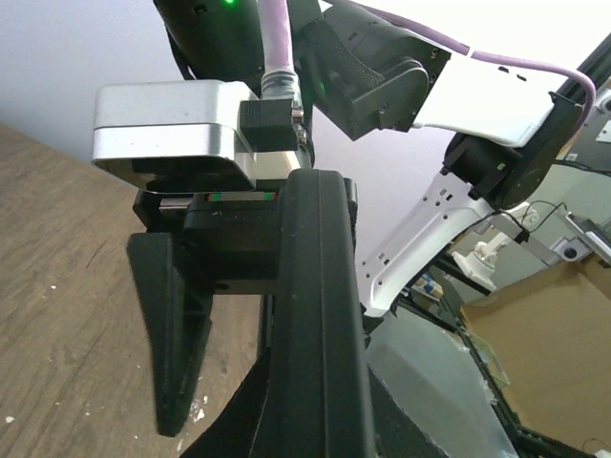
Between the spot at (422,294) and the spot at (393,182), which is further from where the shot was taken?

spot at (422,294)

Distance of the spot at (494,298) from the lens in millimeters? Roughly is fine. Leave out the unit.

3590

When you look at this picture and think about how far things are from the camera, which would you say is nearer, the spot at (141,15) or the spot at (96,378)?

spot at (96,378)

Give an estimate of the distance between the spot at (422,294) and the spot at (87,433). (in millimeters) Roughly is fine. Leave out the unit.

889

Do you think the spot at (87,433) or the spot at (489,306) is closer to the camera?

spot at (87,433)

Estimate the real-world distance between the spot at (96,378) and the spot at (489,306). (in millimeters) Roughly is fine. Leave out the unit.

3818

